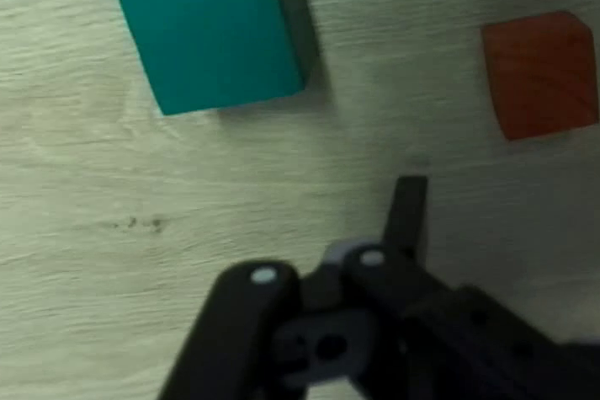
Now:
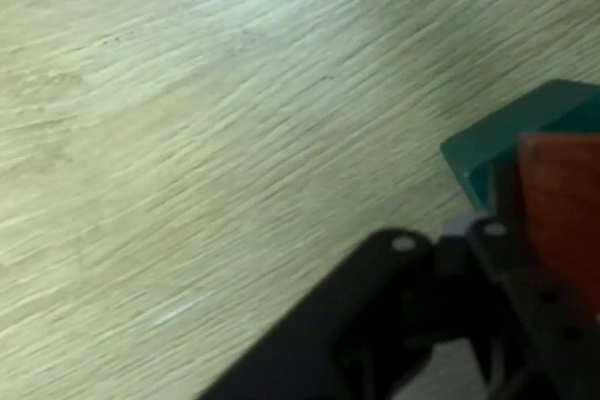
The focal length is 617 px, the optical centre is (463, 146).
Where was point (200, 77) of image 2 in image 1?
out of view
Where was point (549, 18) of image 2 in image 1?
out of view
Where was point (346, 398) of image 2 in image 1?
on the gripper
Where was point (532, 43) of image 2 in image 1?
out of view
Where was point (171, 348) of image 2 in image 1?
out of view
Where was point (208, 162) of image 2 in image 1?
out of view
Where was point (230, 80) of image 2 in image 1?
out of view
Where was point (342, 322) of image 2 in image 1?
on the gripper
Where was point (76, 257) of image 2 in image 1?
out of view
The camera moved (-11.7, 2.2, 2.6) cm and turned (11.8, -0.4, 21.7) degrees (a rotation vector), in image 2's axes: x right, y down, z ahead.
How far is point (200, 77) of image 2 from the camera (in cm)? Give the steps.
Match in image 1: out of view, so can't triangulate
Estimated depth ~ 20.2 cm
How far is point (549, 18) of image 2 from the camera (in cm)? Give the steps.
Match in image 1: out of view, so can't triangulate
Estimated depth ~ 22.2 cm
